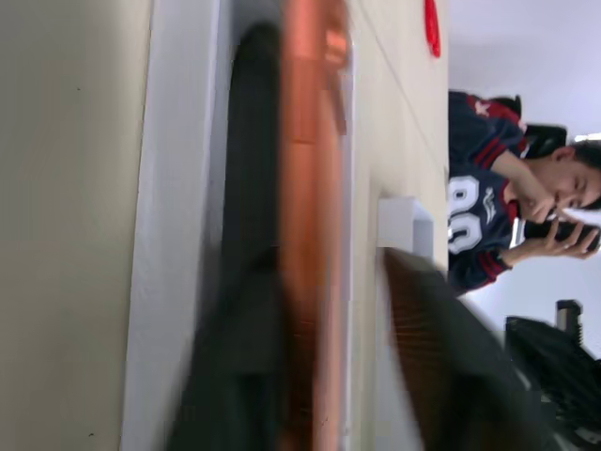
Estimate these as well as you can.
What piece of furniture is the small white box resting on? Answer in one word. table
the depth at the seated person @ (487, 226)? 94.2 centimetres
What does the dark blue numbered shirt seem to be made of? It seems to be made of fabric.
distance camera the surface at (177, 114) 9.3 centimetres
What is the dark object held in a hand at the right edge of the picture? a phone
